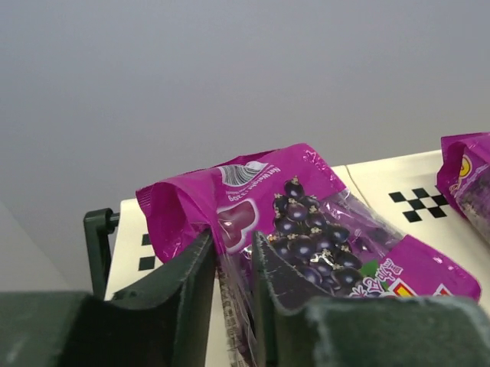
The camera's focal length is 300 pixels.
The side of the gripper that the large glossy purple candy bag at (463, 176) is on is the right.
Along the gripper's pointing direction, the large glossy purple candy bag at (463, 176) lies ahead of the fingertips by 8 centimetres.
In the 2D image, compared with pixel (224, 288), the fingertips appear higher.
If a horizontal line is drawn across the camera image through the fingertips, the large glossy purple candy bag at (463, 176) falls above it.
